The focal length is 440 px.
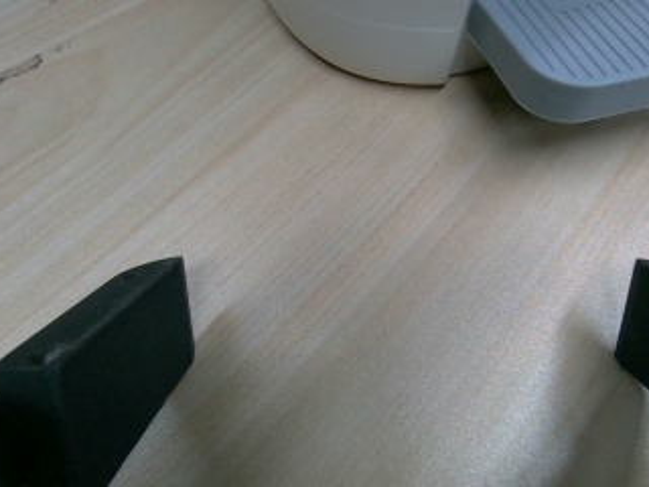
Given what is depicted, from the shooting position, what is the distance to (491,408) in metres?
0.089

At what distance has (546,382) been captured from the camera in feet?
0.295

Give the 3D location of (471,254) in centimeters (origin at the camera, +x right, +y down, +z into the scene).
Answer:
(3.6, 0.3, 10.5)

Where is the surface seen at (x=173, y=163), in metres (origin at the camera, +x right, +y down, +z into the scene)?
(-0.041, -0.022, 0.125)

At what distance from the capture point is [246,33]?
147 millimetres

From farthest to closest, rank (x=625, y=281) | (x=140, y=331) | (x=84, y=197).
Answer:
(x=84, y=197)
(x=625, y=281)
(x=140, y=331)

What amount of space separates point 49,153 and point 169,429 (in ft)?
0.281

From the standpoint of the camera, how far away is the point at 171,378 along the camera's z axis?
0.079 metres

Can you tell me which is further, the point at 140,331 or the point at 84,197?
the point at 84,197

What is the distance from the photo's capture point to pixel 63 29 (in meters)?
0.154

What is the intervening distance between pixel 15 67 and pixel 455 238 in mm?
145

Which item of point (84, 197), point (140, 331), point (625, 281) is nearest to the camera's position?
point (140, 331)

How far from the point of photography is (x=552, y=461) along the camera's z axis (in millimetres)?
83

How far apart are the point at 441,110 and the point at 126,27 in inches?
4.25

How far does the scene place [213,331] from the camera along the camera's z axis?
0.334ft

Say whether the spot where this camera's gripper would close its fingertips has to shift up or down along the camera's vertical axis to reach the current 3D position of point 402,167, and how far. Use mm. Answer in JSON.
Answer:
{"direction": "up", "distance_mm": 28}

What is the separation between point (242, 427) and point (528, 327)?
0.215 feet

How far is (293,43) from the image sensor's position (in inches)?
5.63

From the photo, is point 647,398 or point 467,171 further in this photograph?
point 467,171

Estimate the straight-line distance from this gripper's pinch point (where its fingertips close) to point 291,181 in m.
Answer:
0.038

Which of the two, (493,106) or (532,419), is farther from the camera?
(493,106)

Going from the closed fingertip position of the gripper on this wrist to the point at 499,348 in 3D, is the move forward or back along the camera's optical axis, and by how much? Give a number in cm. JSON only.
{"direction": "back", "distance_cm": 1.8}

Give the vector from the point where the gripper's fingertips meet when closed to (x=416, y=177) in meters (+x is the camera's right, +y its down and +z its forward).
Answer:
(0.005, -0.025, 0.004)

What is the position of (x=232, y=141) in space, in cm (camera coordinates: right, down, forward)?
(-2.6, -2.9, 12.6)

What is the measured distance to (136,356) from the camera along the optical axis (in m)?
0.069

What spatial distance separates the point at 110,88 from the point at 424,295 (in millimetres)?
113

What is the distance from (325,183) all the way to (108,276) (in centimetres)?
5.7
